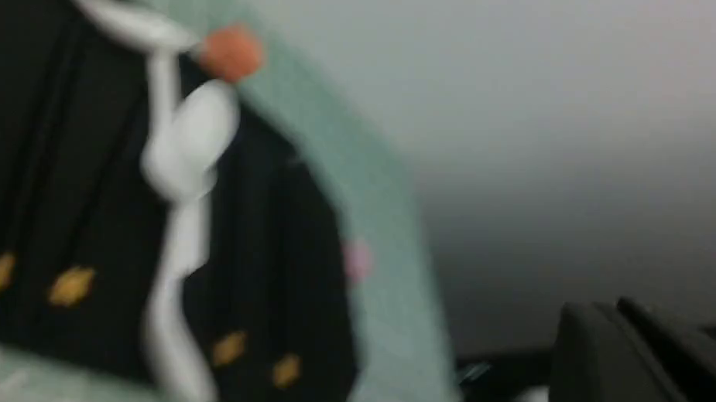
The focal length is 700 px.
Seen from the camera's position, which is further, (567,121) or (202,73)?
(567,121)

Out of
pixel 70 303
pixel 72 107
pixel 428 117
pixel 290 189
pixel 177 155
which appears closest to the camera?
pixel 70 303

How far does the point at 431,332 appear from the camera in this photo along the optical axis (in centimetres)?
94.1

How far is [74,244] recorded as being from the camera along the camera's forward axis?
1.292 feet

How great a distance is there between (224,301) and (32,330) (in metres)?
0.18

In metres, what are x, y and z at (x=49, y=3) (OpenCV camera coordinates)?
(-0.198, -0.127, 0.442)

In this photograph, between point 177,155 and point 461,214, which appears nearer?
point 177,155

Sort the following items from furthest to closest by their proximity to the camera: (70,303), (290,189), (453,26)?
(453,26) > (290,189) > (70,303)

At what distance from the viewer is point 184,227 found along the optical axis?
469mm

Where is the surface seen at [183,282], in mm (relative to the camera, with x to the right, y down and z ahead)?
(-119, 56, 476)

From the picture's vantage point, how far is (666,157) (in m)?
1.09

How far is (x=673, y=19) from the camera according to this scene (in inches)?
33.79

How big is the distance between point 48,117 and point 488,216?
34.53 inches

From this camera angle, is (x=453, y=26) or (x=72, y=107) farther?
(x=453, y=26)

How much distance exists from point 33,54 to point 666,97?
0.84 m

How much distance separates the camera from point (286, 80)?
776 mm

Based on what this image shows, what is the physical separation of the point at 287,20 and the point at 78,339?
499 millimetres

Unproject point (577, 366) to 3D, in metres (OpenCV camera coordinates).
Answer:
(0.033, 0.025, 0.107)

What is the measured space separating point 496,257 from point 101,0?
956mm

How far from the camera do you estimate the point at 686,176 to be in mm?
1131

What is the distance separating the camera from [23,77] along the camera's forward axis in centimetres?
40.0

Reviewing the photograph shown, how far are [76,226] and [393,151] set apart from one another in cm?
66.0

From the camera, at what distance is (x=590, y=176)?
3.666ft
